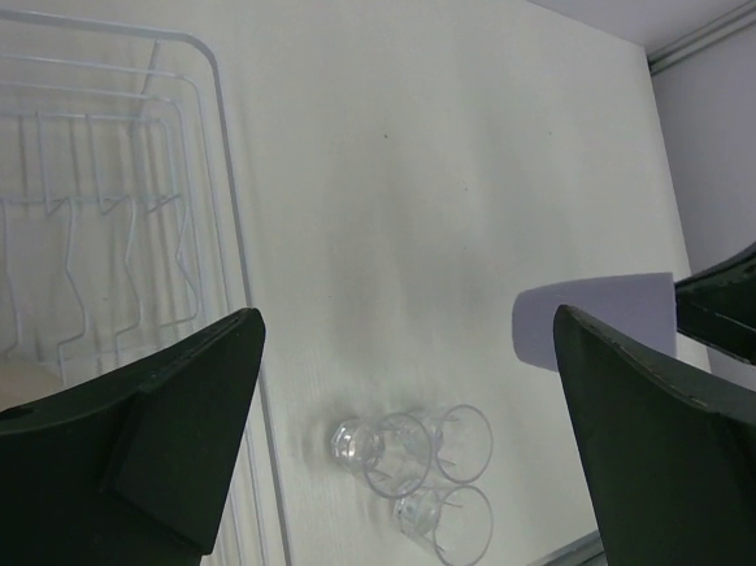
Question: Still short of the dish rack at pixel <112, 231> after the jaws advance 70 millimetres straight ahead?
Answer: Yes.

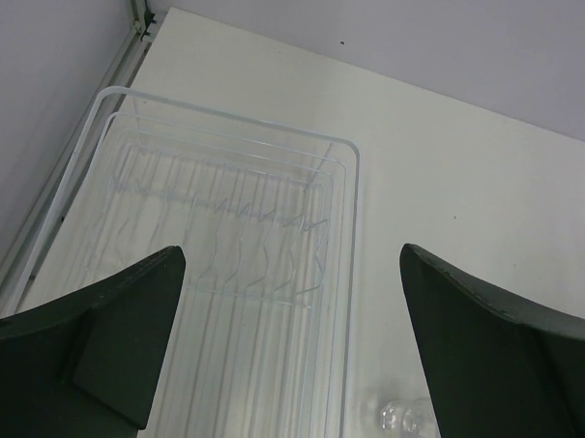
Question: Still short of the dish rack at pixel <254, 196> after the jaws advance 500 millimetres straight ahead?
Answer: No.

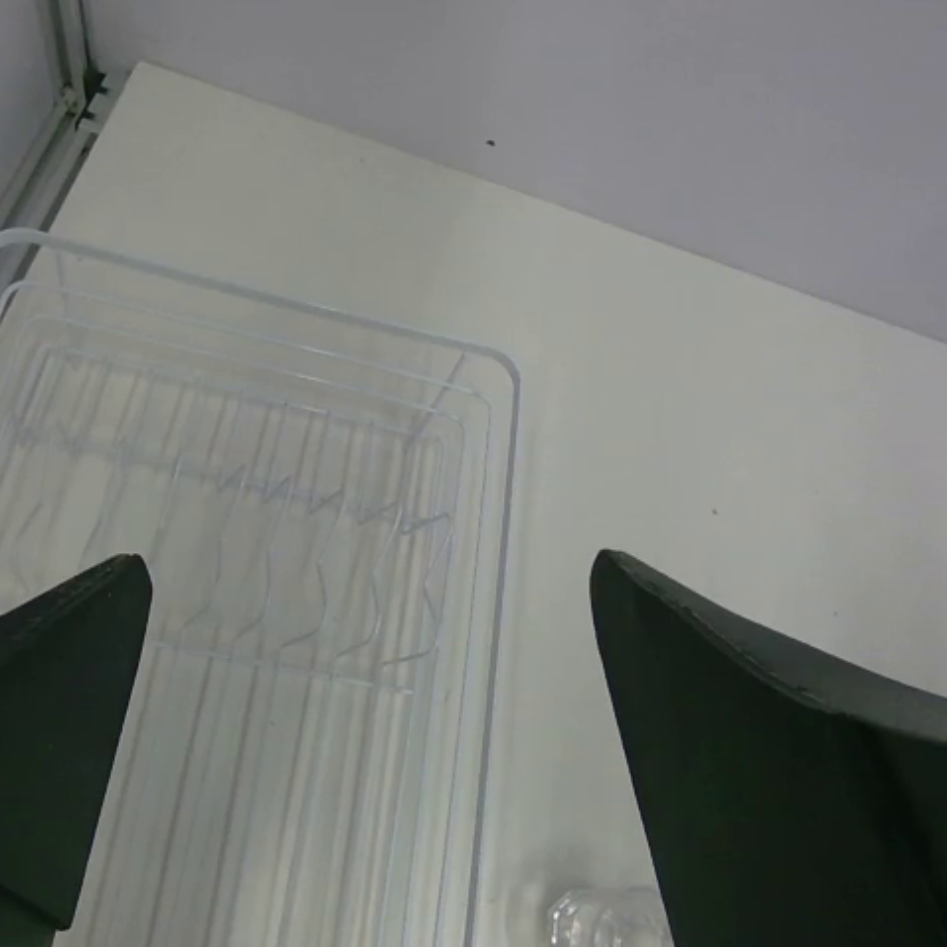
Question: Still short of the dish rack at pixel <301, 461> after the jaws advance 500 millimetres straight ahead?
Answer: No.

